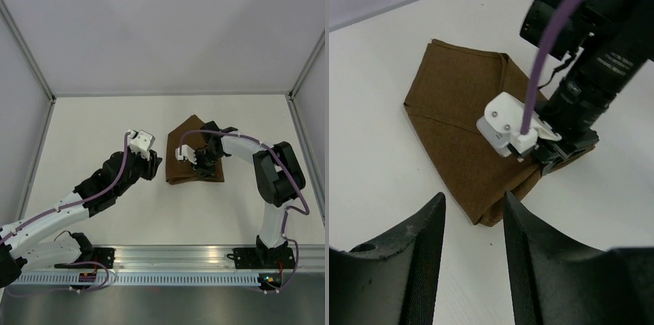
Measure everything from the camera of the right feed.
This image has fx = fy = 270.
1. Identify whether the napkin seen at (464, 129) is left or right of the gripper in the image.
Left
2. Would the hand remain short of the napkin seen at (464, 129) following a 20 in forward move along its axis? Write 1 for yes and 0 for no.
0
